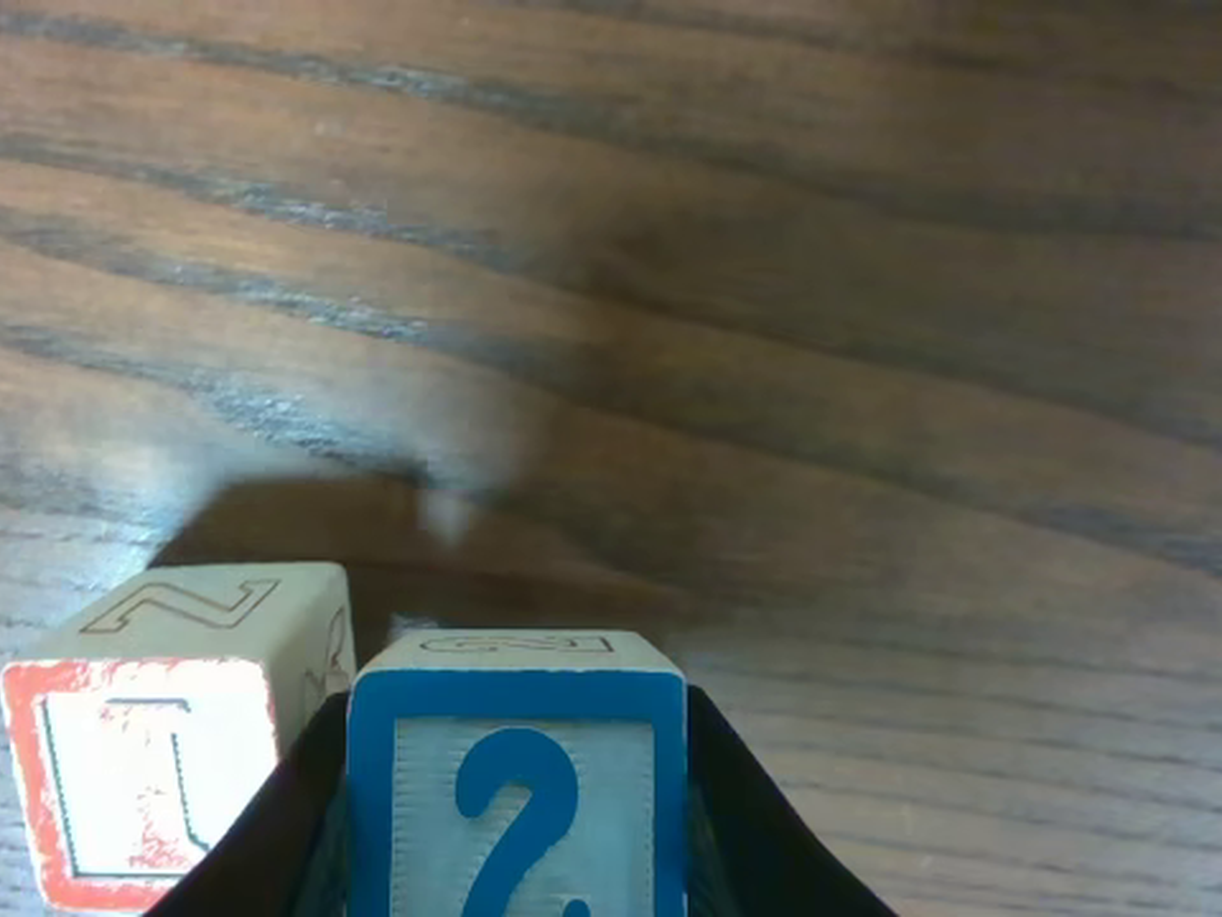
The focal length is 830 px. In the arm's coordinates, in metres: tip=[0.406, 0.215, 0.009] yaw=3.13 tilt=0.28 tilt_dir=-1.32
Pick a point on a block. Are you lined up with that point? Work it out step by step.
Block: pixel (518, 762)
Where the gripper would land: (499, 758)
Offset right in the picture ≈ 0.004 m
Offset up in the picture ≈ 0.009 m
Picture right, in the arm's axes = (cos(yaw), sin(yaw)) = (cos(3.13), sin(3.13)) = (-1.000, 0.012)
Picture up, in the arm's axes = (-sin(yaw), cos(yaw)) = (-0.012, -1.000)
Move = offset right × picture right + offset up × picture up = 0.004 × (-1.000, 0.012) + 0.009 × (-0.012, -1.000) = (-0.004, -0.009) m
Target = tip + move = (0.406, 0.215) + (-0.004, -0.009) = (0.402, 0.206) m
Distance to move = √((-0.004)² + (-0.009)²) = 0.010 m
Lined up (within 0.02 m)? 0.010 < 0.02, so yes
